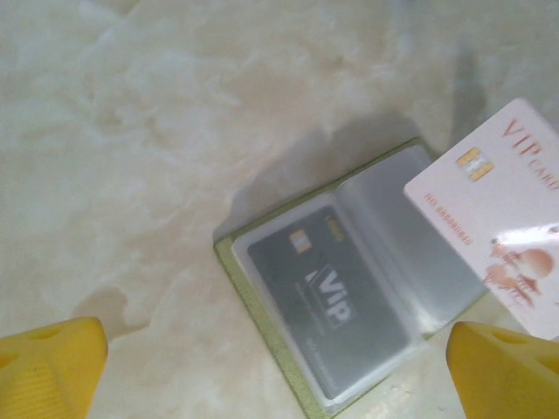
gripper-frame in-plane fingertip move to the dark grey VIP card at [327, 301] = 1 inch right / 2 inches down
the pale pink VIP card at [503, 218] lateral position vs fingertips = 4 inches right
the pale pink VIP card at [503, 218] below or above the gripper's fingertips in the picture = above
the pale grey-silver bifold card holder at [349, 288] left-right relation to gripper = right
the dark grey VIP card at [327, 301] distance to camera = 7 inches
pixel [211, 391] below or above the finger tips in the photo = below
